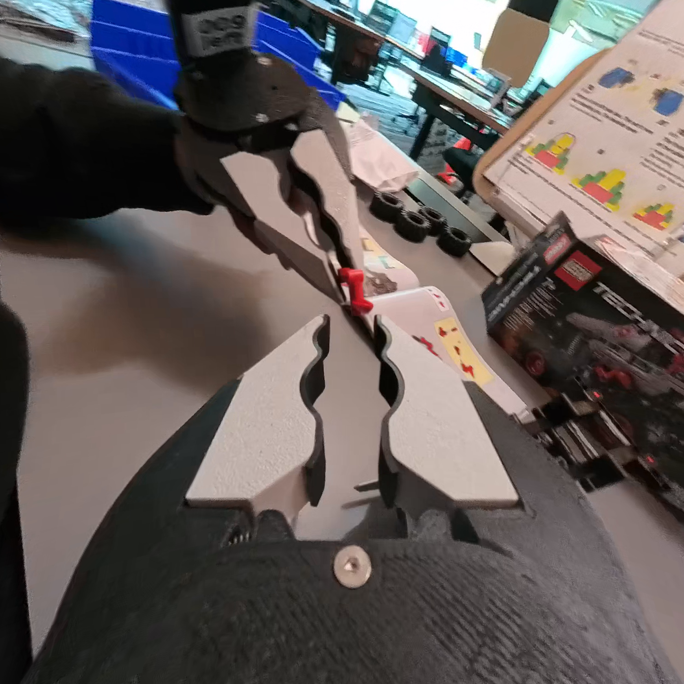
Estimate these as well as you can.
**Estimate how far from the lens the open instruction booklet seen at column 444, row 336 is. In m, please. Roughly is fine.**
0.35

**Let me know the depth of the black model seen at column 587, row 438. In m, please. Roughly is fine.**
0.20

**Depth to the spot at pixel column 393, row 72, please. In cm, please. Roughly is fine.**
499

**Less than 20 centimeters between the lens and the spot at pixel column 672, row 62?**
no

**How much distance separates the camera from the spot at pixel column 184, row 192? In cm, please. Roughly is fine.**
26

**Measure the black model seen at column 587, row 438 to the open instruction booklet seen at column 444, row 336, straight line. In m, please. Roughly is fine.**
0.18

